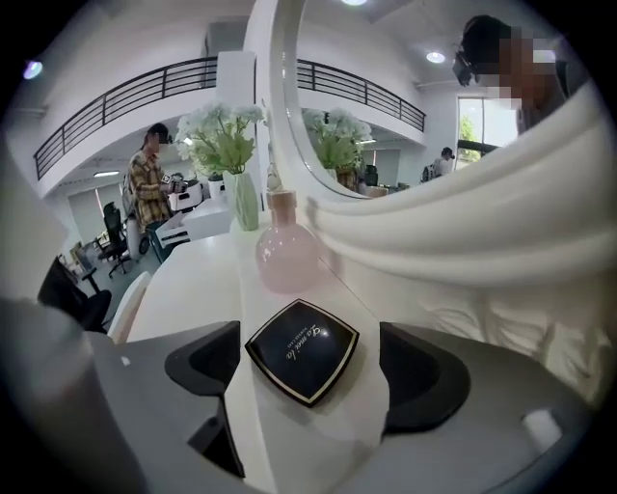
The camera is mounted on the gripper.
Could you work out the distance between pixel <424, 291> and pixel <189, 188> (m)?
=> 2.765 metres
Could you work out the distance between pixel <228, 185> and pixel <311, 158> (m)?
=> 0.917 metres
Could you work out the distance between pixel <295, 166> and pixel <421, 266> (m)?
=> 0.238 metres
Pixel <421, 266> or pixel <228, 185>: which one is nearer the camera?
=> pixel <421, 266>
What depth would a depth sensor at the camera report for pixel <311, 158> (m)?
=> 0.237 metres
